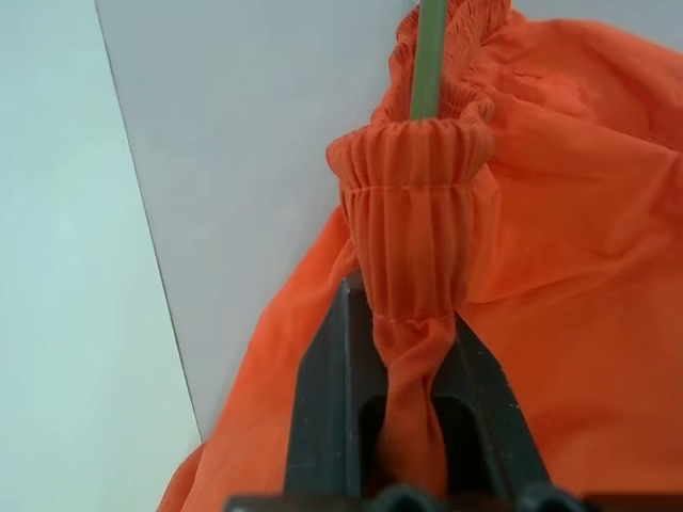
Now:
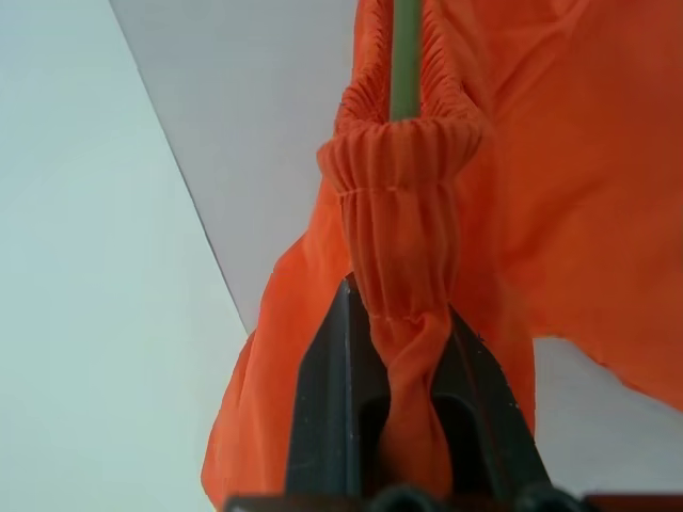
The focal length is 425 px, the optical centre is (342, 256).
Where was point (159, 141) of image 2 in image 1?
[136, 236]
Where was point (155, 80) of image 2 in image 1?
[142, 176]
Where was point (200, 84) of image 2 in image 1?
[189, 190]
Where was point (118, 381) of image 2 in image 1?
[34, 490]
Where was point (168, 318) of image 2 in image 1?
[110, 424]
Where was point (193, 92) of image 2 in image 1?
[181, 196]
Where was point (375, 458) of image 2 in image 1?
on the gripper
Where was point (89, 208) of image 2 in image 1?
[42, 289]
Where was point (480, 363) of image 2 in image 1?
on the gripper
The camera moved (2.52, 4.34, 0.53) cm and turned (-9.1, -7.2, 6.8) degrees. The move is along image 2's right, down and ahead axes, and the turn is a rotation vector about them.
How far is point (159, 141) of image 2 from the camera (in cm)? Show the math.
In image 1: (136, 236)
Lens distortion: small
Without the rotation = (136, 236) rotated by (9.1, 7.2, -6.8) degrees = (191, 191)
Shift in y = 191 - 141 = 50 px
Pixels from centre = 191 - 256 = -65 px
Depth = (focal length * move down - pixels from centre * move ahead) / shift = (425 * 4.34 - (-65) * 0.53) / 50 = (1844.5 - (-34.45)) / 50 = 1878.95 / 50 = 37.6 cm
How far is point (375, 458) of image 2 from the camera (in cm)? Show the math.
In image 1: it moves with the camera, so can't triangulate
Depth by eye ≈ 6.1 cm
